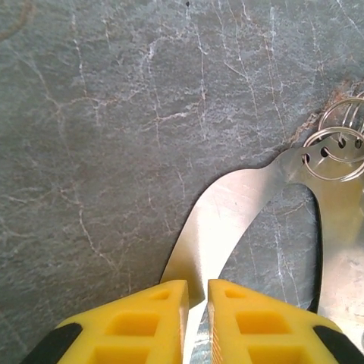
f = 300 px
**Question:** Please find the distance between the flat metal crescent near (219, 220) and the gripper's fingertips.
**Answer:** 2.4 cm

